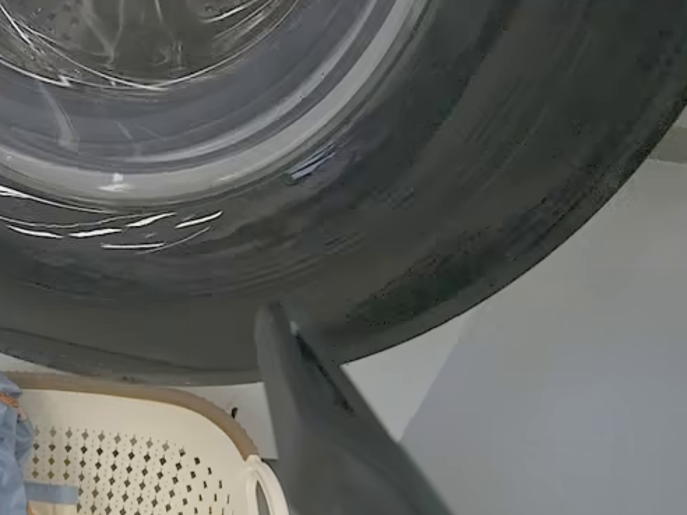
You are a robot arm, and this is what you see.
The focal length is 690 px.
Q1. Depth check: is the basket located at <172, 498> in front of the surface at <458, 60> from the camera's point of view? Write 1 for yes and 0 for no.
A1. 0

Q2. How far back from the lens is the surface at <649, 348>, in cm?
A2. 93.2 cm

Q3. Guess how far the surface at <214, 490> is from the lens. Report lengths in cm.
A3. 48.7 cm

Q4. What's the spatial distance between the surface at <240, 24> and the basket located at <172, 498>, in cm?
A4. 35.0 cm

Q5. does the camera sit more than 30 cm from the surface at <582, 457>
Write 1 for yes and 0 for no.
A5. 1

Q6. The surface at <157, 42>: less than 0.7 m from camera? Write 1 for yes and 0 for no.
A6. 1

